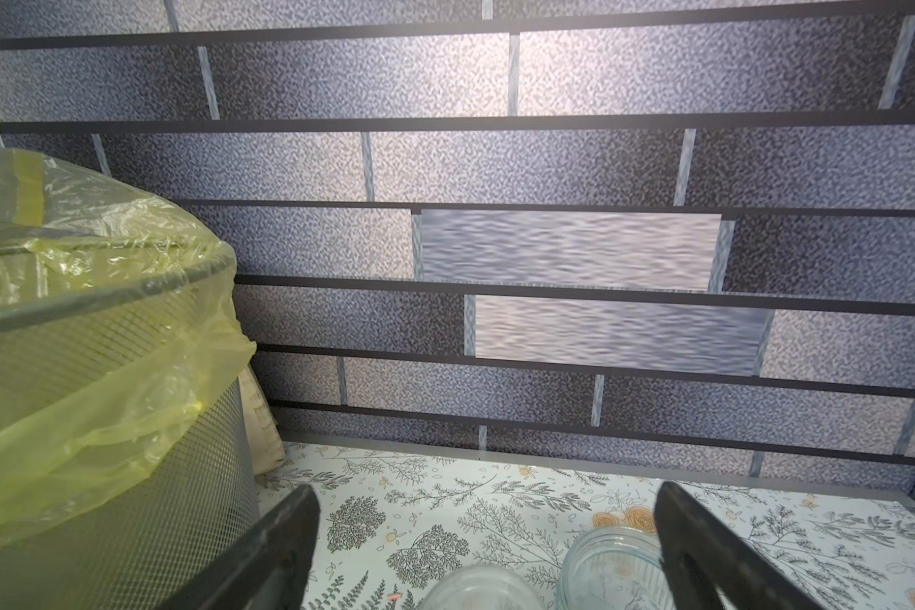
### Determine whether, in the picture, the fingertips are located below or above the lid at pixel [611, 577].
In the picture, the fingertips are above the lid at pixel [611, 577].

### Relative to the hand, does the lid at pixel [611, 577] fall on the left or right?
Measured against the claw, the lid at pixel [611, 577] lies right.

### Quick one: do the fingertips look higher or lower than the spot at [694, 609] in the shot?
The fingertips are higher in the shot.

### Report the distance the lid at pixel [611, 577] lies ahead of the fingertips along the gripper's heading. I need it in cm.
The approach-axis offset between the TCP and the lid at pixel [611, 577] is 4.5 centimetres.

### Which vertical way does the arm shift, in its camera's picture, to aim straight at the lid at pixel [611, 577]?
In the camera picture, the vertical way to aim at the lid at pixel [611, 577] is down.

